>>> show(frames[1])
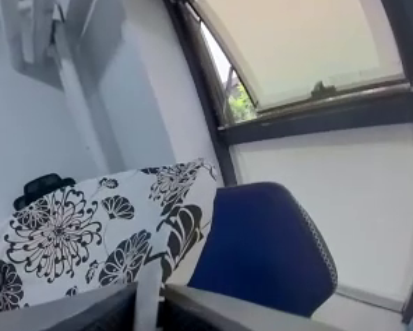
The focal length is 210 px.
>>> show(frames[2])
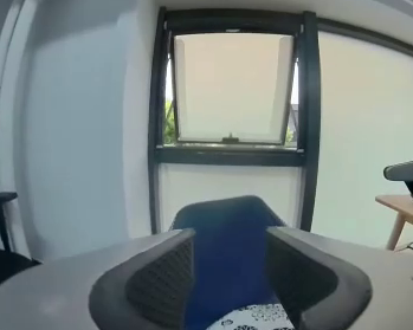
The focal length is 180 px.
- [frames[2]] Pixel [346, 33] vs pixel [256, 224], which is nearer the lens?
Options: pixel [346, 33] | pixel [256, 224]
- pixel [256, 224]
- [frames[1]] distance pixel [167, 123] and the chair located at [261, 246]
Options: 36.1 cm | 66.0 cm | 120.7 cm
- 66.0 cm
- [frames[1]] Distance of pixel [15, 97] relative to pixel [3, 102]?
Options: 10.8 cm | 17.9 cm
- 10.8 cm
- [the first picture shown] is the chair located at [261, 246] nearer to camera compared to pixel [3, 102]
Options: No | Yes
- Yes
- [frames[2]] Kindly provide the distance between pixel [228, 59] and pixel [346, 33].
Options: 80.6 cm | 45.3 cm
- 80.6 cm
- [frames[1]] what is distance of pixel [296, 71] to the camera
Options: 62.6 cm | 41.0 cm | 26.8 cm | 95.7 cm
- 95.7 cm
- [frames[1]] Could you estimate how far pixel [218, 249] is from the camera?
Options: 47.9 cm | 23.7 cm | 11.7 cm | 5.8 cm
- 47.9 cm
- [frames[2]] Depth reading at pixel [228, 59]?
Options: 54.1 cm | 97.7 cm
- 97.7 cm
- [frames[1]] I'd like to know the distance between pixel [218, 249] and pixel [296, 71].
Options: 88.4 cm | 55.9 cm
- 88.4 cm
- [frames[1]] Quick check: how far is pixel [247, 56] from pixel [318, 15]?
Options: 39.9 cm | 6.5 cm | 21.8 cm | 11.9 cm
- 39.9 cm
